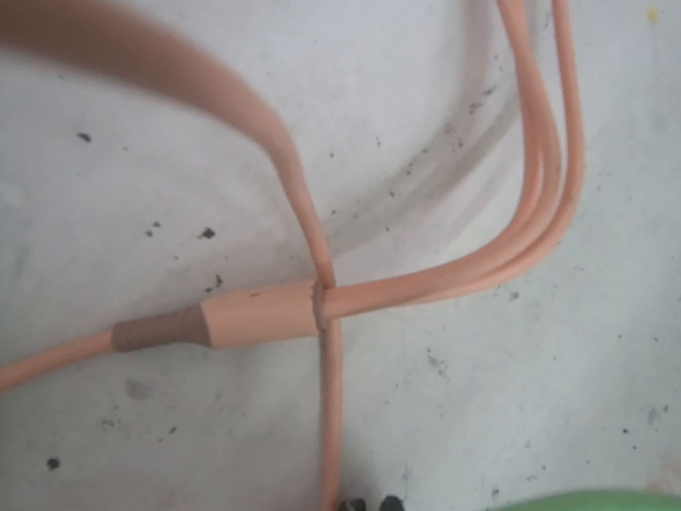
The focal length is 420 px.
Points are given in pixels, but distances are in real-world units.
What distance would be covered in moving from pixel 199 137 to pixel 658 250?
12.7cm

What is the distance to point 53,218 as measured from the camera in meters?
0.088

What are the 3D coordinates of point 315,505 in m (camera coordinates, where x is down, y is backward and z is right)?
(0.054, -0.095, -0.006)

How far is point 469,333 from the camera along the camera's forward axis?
0.343 feet

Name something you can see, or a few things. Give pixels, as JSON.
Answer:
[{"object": "green cable", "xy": [634, 502]}]

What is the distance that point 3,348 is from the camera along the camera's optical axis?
0.085 m

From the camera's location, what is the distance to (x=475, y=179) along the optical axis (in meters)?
0.107

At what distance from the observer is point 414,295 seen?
0.094m

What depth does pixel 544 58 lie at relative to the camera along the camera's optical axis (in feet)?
0.371

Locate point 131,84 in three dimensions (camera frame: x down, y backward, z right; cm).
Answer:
(-3.2, -9.3, -4.2)

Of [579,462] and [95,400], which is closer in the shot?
[95,400]

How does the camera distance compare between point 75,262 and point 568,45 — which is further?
point 568,45

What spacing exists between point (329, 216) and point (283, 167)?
0.047 ft

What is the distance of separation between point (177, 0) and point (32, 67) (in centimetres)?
3.1

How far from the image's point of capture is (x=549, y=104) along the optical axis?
0.109 m

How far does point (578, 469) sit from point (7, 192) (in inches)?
5.77

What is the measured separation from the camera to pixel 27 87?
89mm
